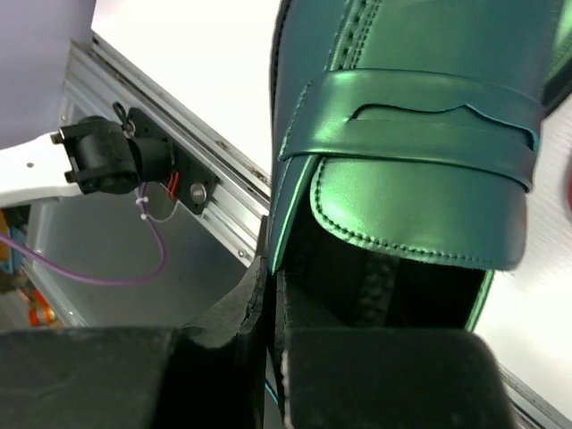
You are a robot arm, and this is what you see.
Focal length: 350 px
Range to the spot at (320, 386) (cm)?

About 3.1 cm from the camera.

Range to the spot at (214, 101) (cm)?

About 47.6 cm from the camera.

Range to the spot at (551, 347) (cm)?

About 31.6 cm from the camera.

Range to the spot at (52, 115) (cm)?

About 64.6 cm from the camera.

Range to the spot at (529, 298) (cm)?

About 31.8 cm from the camera.

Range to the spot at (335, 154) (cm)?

About 10.5 cm from the camera.

